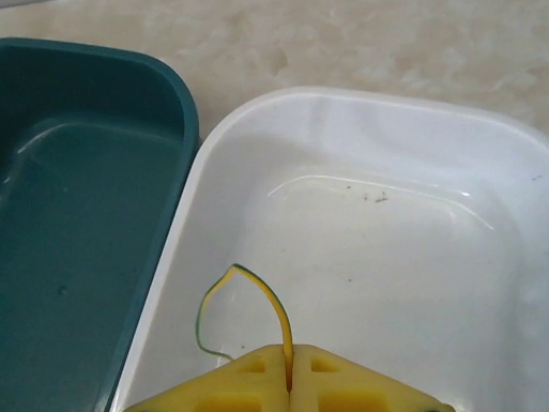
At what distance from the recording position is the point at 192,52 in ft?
0.94

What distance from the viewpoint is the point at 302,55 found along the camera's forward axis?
0.27 metres

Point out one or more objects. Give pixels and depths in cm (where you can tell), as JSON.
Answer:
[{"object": "teal tray", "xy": [3, 227], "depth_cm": 26.4}, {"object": "white tray", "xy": [540, 195], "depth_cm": 17.5}, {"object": "thin yellow cable", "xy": [243, 270]}]

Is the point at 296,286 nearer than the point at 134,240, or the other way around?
the point at 296,286

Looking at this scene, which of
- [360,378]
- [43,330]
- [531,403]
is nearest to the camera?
[360,378]

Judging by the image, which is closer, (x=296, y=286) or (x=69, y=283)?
(x=296, y=286)

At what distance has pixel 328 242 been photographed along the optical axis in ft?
0.75

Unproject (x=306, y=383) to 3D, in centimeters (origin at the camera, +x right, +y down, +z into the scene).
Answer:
(0.6, 3.1, 7.2)

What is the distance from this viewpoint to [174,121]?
0.24 metres

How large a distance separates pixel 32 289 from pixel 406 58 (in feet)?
0.87

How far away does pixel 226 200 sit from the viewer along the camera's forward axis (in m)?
0.21

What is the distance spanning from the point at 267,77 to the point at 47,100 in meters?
0.14

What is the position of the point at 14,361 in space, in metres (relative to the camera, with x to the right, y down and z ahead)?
(-0.146, 0.087, 0.237)

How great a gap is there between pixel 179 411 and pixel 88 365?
19.4cm

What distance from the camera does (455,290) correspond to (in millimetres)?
210

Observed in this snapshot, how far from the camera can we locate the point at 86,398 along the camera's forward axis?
0.22 metres

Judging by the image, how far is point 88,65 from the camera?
224mm

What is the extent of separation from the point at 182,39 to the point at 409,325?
234 millimetres
